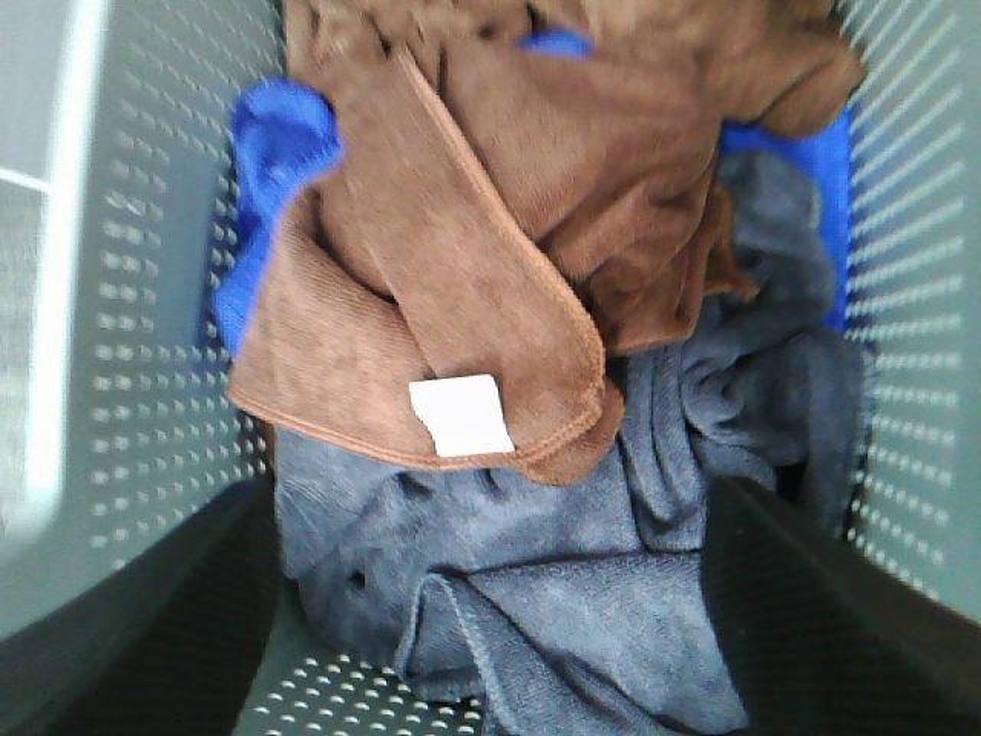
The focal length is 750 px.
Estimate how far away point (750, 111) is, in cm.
29.0
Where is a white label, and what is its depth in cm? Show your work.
Pixel: (462, 414)
Edge pixels: (421, 421), (502, 413)
Apparent size = sqrt((502 - 421)^2 + (421 - 413)^2) = 81 px
True size ≈ 2.7 cm
Depth = focal length * true size / apparent size = 750 * 2.7 / 81 = 25.0 cm
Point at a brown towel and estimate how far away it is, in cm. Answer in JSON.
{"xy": [506, 201], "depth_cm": 23.9}
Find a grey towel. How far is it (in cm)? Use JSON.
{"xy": [615, 614], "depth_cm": 25.6}
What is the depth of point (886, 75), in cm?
25.6
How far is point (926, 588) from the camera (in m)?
0.205
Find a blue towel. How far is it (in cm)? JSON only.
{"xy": [275, 138], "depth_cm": 31.7}
